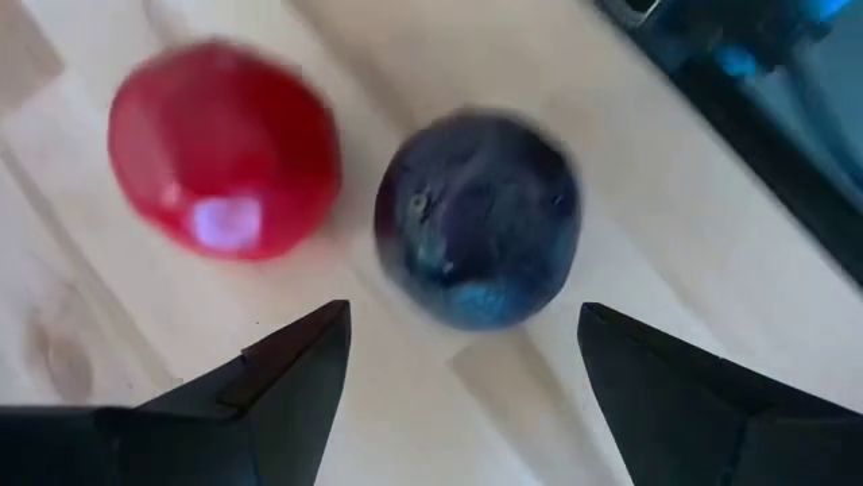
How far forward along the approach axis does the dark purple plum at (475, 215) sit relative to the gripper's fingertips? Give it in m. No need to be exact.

0.01 m from the fingertips.

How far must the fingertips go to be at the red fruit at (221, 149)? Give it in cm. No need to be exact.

8 cm, roughly.

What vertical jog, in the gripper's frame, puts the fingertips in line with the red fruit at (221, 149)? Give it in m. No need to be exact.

Shift 0.04 m up.

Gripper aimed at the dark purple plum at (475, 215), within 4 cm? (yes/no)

Yes

